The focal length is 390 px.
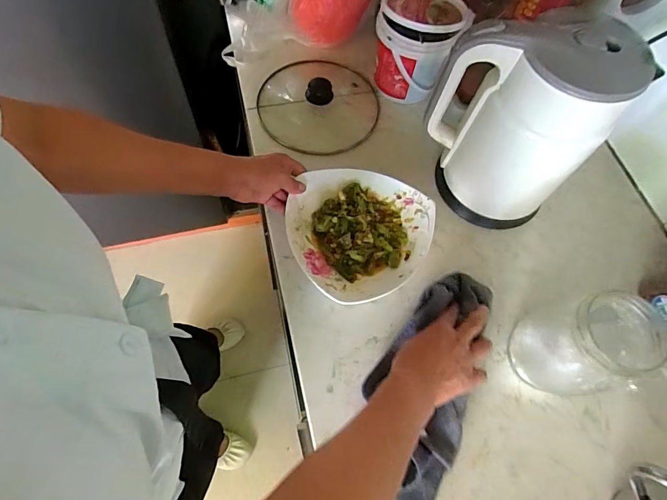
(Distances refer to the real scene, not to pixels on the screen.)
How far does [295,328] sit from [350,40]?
50.7 cm

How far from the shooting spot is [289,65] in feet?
2.23

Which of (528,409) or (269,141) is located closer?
(528,409)

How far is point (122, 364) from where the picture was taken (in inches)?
8.97

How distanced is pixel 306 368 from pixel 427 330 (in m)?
0.15

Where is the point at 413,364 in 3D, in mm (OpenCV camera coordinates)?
(83, 118, 407)

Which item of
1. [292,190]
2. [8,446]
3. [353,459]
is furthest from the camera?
[292,190]

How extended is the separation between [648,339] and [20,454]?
499mm

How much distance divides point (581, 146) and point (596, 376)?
24.3cm

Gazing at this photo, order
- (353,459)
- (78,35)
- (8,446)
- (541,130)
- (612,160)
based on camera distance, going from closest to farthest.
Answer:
(8,446)
(353,459)
(541,130)
(612,160)
(78,35)

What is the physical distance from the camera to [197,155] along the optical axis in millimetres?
437

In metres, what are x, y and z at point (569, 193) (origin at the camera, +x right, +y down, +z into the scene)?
(0.373, -0.090, 0.629)

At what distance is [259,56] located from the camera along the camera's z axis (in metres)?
0.69

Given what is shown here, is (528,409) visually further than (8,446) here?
Yes

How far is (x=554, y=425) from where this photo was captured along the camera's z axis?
0.47 meters

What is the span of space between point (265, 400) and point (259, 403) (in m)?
0.02

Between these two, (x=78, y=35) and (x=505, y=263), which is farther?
(x=78, y=35)

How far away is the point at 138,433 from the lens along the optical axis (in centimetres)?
22.1

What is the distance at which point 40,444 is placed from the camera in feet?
0.50

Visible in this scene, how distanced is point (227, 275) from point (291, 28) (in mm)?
842

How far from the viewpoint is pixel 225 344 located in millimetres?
1187

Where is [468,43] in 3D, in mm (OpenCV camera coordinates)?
(144, -221, 420)

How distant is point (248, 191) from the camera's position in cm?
47.7
